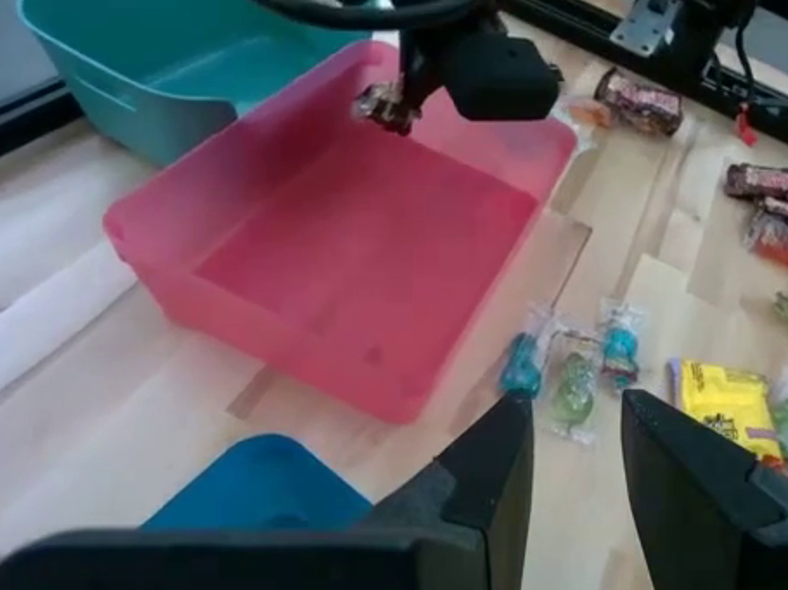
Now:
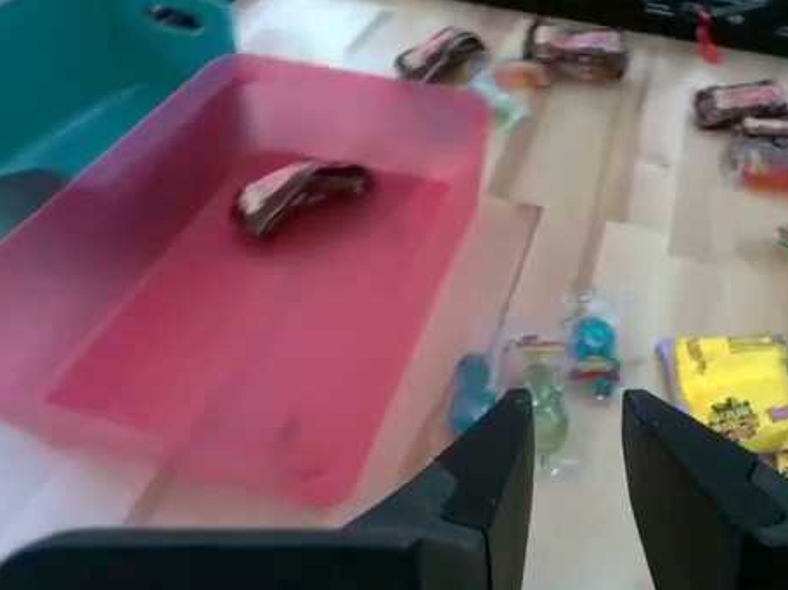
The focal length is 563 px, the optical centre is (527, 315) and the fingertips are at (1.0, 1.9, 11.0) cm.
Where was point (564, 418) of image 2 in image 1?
[591, 400]
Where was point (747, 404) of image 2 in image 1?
[731, 420]
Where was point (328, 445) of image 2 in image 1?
[403, 375]
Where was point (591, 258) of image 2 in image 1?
[626, 280]
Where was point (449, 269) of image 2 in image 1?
[513, 261]
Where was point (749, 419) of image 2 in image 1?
[730, 432]
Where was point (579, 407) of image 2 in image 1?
[602, 395]
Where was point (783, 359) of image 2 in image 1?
[764, 394]
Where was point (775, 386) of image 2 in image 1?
[754, 413]
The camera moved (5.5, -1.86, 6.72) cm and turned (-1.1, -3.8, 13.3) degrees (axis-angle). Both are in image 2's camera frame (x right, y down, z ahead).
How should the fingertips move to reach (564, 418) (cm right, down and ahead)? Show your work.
In image 1: (591, 400)
Lens distortion: small
With the camera's turn undone = (591, 400) rotated by (1.1, 3.8, -13.3) degrees = (645, 368)
Parallax in x = 645 - 564 = 81 px
Pixels from centre = 645 - 527 = 118 px
Depth = (focal length × move right - pixels from centre × move ahead) / parallax = (563 × 5.5 - 118 × 6.72) / 81 = (3096.5 - 792.96) / 81 = 2303.54 / 81 = 28.4 cm
Right of the camera = (x - centre x) × depth / focal length = (564 - 527) × 28.4 / 563 = 1.9 cm
Down from the camera = (y - centre y) × depth / focal length = (418 - 315) × 28.4 / 563 = 5.2 cm
From the fingertips = (right, down, depth) - fingertips = (1.9, 5.2, 28.4) - (1.0, 1.9, 11.0) = (0.9, 3.3, 17.4) cm
If I closed now, would that point be between the fingertips? no
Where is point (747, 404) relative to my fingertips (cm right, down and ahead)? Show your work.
In image 1: (731, 420)
Lens distortion: small
With the camera's turn undone = (731, 420) rotated by (1.1, 3.8, -13.3) degrees = (792, 356)
Parallax in y = 356 - 404 = -48 px
Pixels from centre = 356 - 315 = 41 px
Depth = (focal length × move down - pixels from centre × move ahead) / parallax = (563 × (-1.86) - 41 × 6.72) / (-48) = (-1047.18 - 275.52) / (-48) = -1322.7 / (-48) = 27.6 cm
Right of the camera = (x - centre x) × depth / focal length = (747 - 527) × 27.6 / 563 = 10.8 cm
Down from the camera = (y - centre y) × depth / focal length = (404 - 315) × 27.6 / 563 = 4.4 cm
From the fingertips = (right, down, depth) - fingertips = (10.8, 4.4, 27.6) - (1.0, 1.9, 11.0) = (9.8, 2.5, 16.6) cm
If I closed now, would that point be between the fingertips? no
